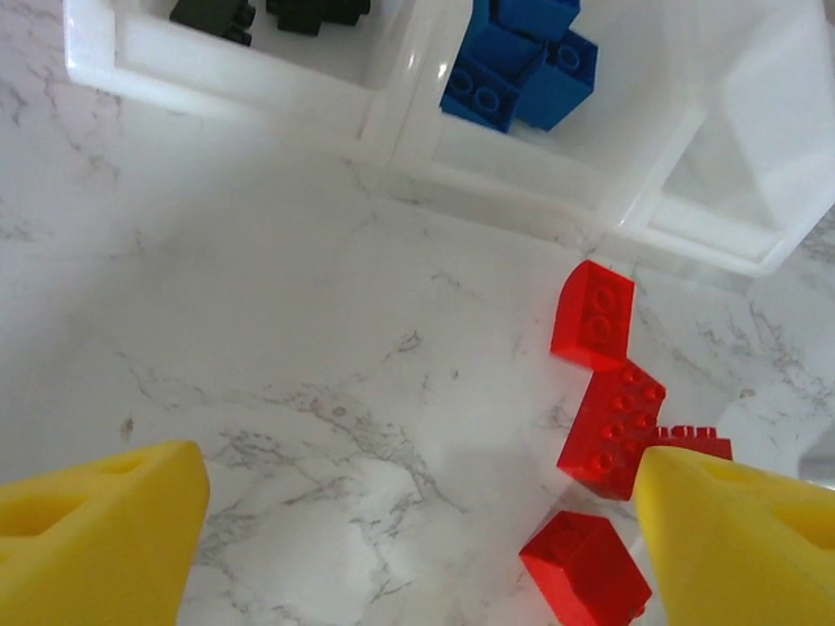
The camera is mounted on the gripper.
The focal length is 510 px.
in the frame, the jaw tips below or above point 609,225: below
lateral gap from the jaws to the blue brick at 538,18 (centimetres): right 5.2
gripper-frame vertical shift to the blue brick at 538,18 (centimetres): up 7.5
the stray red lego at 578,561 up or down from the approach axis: down
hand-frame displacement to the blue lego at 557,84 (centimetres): right 6.7; up 4.6; forward 21.2
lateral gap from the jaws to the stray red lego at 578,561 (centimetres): right 6.4
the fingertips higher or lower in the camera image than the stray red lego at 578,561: higher
